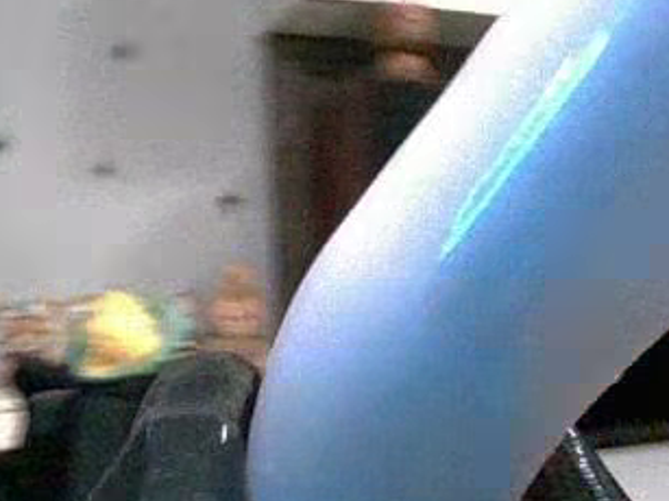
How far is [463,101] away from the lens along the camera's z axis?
64 mm

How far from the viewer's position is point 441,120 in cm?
6.4

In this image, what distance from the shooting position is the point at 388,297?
0.200 ft

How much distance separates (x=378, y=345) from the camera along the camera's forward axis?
6.1 centimetres

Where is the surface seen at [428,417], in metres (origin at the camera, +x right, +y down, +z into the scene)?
(0.006, 0.011, 0.060)

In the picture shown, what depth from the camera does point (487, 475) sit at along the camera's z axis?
61mm

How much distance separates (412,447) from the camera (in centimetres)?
6.0

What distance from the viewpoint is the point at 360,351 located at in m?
0.06

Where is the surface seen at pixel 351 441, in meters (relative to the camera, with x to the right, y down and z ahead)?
(0.001, 0.013, 0.061)

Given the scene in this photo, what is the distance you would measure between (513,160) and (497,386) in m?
0.01

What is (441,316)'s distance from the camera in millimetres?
59

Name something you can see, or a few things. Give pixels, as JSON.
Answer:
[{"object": "light blue grip", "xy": [526, 227]}]

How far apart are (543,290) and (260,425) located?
2.4cm
